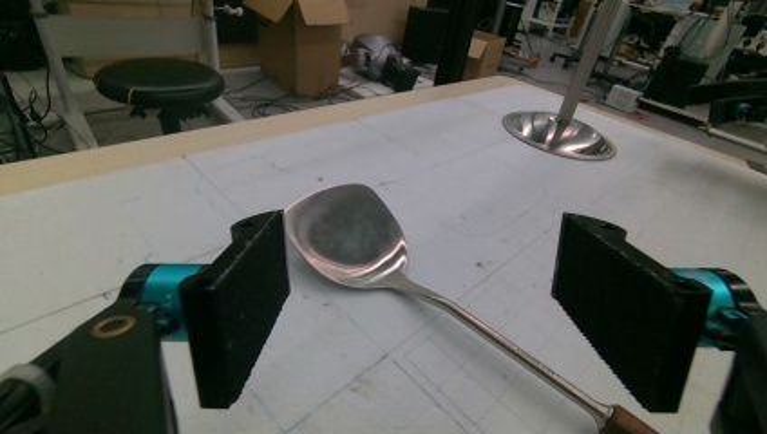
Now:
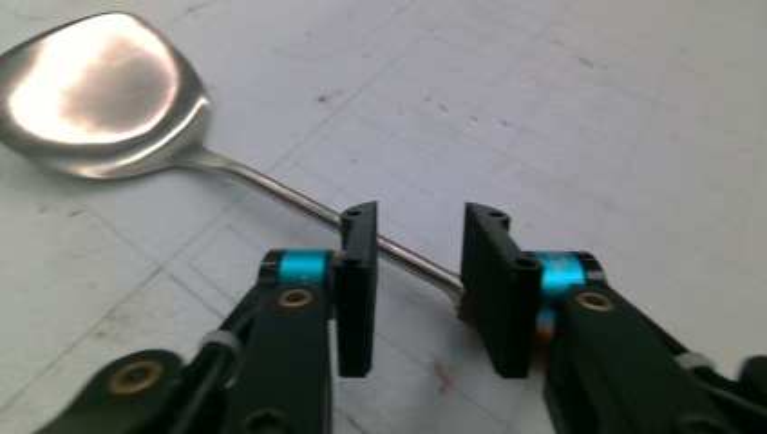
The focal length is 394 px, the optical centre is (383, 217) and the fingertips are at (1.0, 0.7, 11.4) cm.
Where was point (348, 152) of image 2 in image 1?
[501, 305]
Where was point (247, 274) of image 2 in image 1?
[445, 373]
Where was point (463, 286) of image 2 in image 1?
[606, 413]
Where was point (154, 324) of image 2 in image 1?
[388, 391]
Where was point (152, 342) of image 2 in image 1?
[389, 404]
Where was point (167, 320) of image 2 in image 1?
[396, 391]
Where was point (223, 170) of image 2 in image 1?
[424, 296]
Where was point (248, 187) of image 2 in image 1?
[443, 310]
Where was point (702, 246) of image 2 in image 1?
out of view
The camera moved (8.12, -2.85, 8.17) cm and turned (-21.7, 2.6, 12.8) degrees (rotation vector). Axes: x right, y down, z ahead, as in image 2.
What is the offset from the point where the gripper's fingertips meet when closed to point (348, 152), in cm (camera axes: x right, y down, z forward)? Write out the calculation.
Same point in image 1: (501, 305)
Lens distortion: small
With the camera's turn undone = (501, 305) rotated by (21.7, -2.6, -12.8) degrees = (481, 129)
Disparity in x = 481 - 348 = 133 px
Pixels from centre = 481 - 383 = 98 px
Depth = (focal length * move right - pixels from centre * move ahead) / disparity = (394 * 8.12 - 98 * 8.17) / 133 = (3199.28 - 800.66) / 133 = 2398.62 / 133 = 18.0 cm
Right of the camera = (x - centre x) * depth / focal length = (348 - 383) * 18.0 / 394 = -1.6 cm
Down from the camera = (y - centre y) * depth / focal length = (152 - 217) * 18.0 / 394 = -3.0 cm
From the fingertips = (right, down, depth) - fingertips = (-1.6, -3.0, 18.0) - (1.0, 0.7, 11.4) = (-2.6, -3.7, 6.6) cm
Would the fingertips close on that exact spot? no
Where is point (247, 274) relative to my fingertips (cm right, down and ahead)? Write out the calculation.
Same point in image 1: (445, 373)
Lens distortion: small
With the camera's turn undone = (445, 373) rotated by (21.7, -2.6, -12.8) degrees = (438, 203)
Disparity in x = 438 - 247 = 191 px
Pixels from centre = 438 - 383 = 55 px
Depth = (focal length * move right - pixels from centre * move ahead) / disparity = (394 * 8.12 - 55 * 8.17) / 191 = (3199.28 - 449.35) / 191 = 2749.93 / 191 = 14.4 cm
Right of the camera = (x - centre x) * depth / focal length = (247 - 383) * 14.4 / 394 = -5.0 cm
Down from the camera = (y - centre y) * depth / focal length = (274 - 217) * 14.4 / 394 = 2.1 cm
From the fingertips = (right, down, depth) - fingertips = (-5.0, 2.1, 14.4) - (1.0, 0.7, 11.4) = (-6.0, 1.4, 3.0) cm
Would the fingertips close on that exact spot? no
